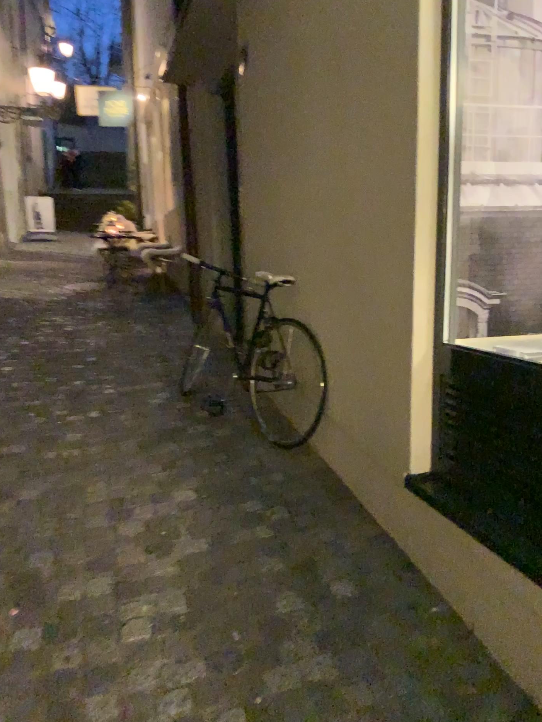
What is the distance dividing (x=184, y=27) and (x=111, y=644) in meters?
4.26

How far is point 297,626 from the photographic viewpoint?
187 centimetres

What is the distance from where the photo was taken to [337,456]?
106 inches

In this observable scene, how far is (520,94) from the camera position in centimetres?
201

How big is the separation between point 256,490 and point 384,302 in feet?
3.55

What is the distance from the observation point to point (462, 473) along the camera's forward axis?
6.22 ft

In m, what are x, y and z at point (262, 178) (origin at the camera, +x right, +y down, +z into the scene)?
(-0.05, -1.04, 3.49)

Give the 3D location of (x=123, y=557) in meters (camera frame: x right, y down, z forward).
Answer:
(-0.54, 0.72, 2.26)

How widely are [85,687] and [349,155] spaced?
1961 mm

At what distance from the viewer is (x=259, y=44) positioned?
342 cm

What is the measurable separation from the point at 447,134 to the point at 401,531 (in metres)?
1.34

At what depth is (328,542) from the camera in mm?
2298

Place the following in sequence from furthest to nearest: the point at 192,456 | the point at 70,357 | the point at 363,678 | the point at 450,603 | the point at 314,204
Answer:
the point at 70,357 > the point at 192,456 > the point at 314,204 > the point at 450,603 > the point at 363,678

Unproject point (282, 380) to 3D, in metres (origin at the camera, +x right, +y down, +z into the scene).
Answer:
(0.06, 0.10, 3.18)

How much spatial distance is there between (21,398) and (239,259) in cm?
170

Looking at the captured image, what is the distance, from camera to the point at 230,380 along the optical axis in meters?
3.95

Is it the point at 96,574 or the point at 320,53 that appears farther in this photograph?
the point at 320,53

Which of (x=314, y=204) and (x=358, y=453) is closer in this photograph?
(x=358, y=453)

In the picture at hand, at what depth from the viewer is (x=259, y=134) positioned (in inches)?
137

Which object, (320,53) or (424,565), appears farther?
(320,53)

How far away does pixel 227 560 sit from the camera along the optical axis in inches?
87.4

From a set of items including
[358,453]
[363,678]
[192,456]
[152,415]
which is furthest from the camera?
[152,415]

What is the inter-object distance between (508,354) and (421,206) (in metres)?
0.53
